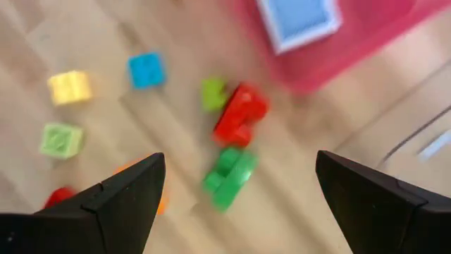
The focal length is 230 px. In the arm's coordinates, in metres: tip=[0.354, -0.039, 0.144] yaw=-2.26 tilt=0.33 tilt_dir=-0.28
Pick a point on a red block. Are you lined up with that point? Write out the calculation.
Red block: pixel (246, 108)
Where the gripper would land: (251, 136)
Error right in the picture ≈ -0.005 m
Error up in the picture ≈ 0.028 m
Picture right, in the arm's axes = (cos(yaw), sin(yaw)) = (cos(-2.26), sin(-2.26)) = (-0.636, -0.772)
Picture up, in the arm's axes = (-sin(yaw), cos(yaw)) = (0.772, -0.636)
Move = error right × picture right + error up × picture up = -0.005 × (-0.636, -0.772) + 0.028 × (0.772, -0.636) = (0.025, -0.014) m
New position = tip + move = (0.354, -0.039) + (0.025, -0.014) = (0.379, -0.053) m
Length of the move = √(0.025² + (-0.014)²) = 0.029 m
Lined up (within 0.02 m)? 0.029 ≥ 0.02, so no
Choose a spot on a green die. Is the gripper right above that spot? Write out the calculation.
Green die: pixel (63, 135)
Where the gripper would land: (251, 136)
Error right in the picture ≈ -0.211 m
Error up in the picture ≈ -0.002 m
Picture right, in the arm's axes = (cos(yaw), sin(yaw)) = (cos(-2.26), sin(-2.26)) = (-0.636, -0.772)
Picture up, in the arm's axes = (-sin(yaw), cos(yaw)) = (0.772, -0.636)
Move = error right × picture right + error up × picture up = -0.211 × (-0.636, -0.772) + (-0.002) × (0.772, -0.636) = (0.133, 0.164) m
New position = tip + move = (0.354, -0.039) + (0.133, 0.164) = (0.487, 0.125) m
Length of the move = √(0.133² + 0.164²) = 0.211 m
Lined up (within 0.02 m)? 0.211 ≥ 0.02, so no
